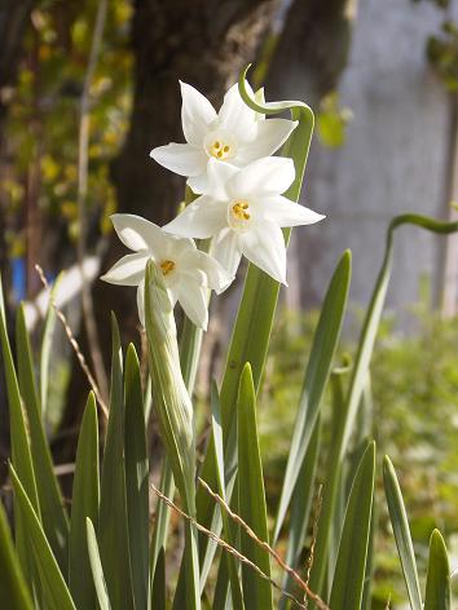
please estimate depth for the white flower petal at pixel <287, 212> Answer: 309mm
how far away is the cluster of white flowers at pixel <216, 207> from the surface at <120, 462> Answer: 70mm
How far away from the viewer does the thin brown twig at pixel <74, 344> sit? Answer: 347mm
Distance of the cluster of white flowers at pixel <216, 207> from the lens? Answer: 306mm
camera to the green leaf at pixel <251, 314> distance pls Answer: 340mm
Would you say the surface at <296, 145> lies more than 550mm from where the camera is? (yes/no) Answer: no
